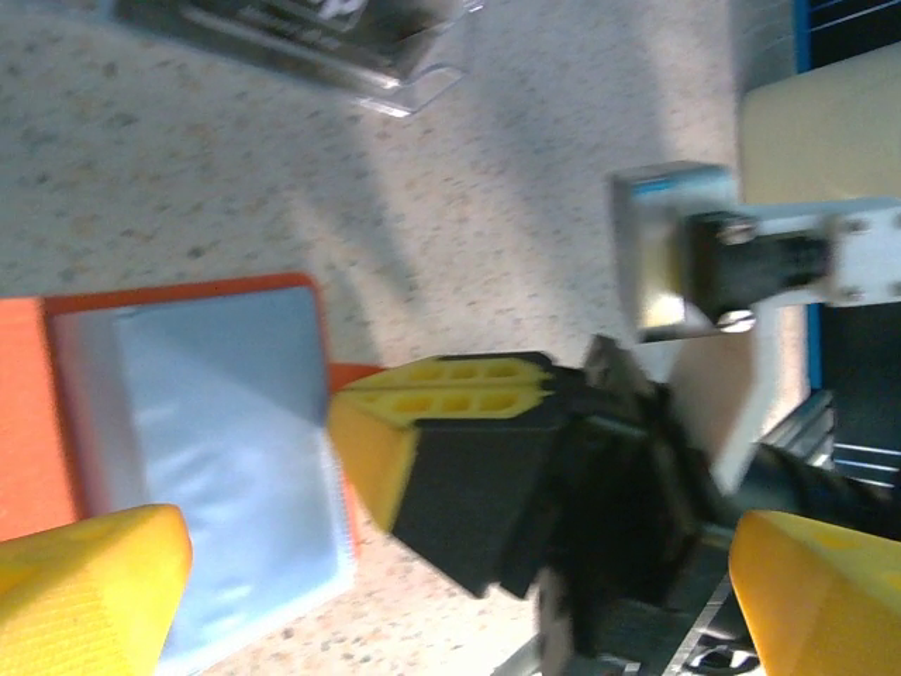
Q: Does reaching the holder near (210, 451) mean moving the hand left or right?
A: left
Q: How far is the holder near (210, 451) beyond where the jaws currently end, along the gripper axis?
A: 48 millimeters
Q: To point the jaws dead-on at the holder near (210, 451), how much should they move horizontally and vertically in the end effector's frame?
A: 67 millimeters left, 21 millimeters down
